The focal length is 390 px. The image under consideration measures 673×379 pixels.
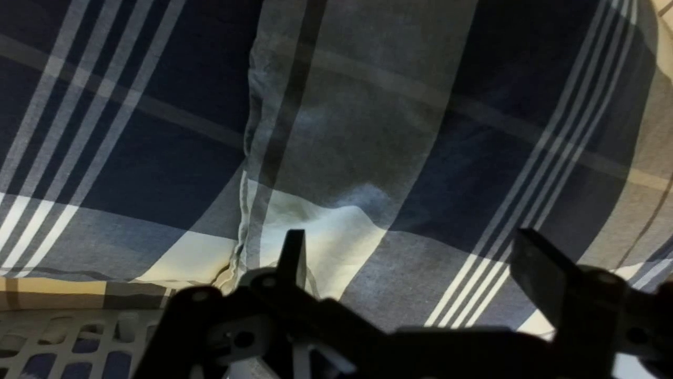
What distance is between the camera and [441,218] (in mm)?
208

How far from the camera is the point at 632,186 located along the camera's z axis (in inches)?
10.06

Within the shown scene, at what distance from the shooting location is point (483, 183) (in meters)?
0.20

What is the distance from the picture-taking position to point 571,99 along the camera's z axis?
0.20 metres

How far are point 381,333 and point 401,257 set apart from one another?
0.13m

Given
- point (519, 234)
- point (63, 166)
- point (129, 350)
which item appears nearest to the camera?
point (519, 234)

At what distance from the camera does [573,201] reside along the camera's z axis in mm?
232

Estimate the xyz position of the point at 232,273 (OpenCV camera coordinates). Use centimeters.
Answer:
(-7.5, 5.8, 27.3)

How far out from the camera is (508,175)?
206 millimetres

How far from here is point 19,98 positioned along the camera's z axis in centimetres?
17.8

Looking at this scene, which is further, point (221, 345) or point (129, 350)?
point (129, 350)

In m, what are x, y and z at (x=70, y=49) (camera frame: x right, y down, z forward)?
(-0.120, -0.064, 0.174)

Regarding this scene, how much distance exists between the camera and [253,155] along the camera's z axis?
7.59 inches

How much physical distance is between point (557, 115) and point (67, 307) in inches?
20.68

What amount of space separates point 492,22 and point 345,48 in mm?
69

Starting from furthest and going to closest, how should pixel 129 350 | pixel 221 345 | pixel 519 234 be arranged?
pixel 129 350 → pixel 519 234 → pixel 221 345

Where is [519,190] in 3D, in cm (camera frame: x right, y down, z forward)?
(10.0, 0.0, 21.3)

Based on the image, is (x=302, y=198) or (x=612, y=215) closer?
(x=302, y=198)

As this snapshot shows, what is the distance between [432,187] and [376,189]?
0.03m

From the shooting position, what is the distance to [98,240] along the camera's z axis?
0.25 m

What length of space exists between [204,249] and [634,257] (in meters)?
0.34

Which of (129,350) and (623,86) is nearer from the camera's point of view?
(623,86)

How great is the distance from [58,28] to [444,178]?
0.622 feet
